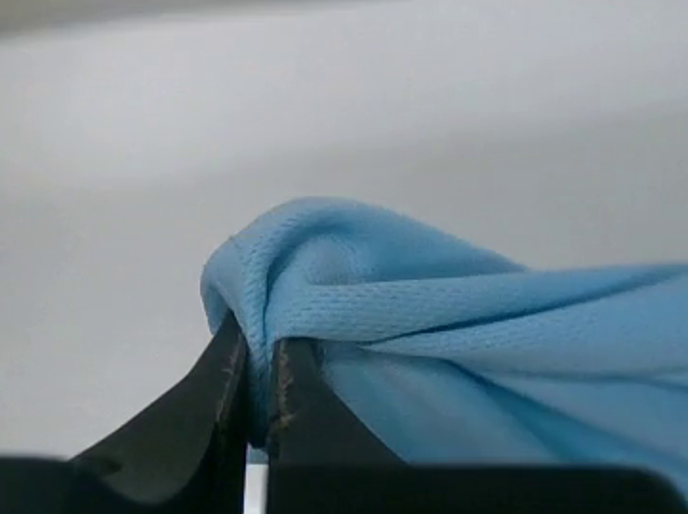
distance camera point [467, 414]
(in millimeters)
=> 163 millimeters
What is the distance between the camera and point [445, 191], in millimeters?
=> 509 millimeters
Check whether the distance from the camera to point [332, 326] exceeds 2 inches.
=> yes
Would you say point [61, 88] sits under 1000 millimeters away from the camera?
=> yes
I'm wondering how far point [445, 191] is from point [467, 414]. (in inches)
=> 14.1 inches
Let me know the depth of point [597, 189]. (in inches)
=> 20.2 inches
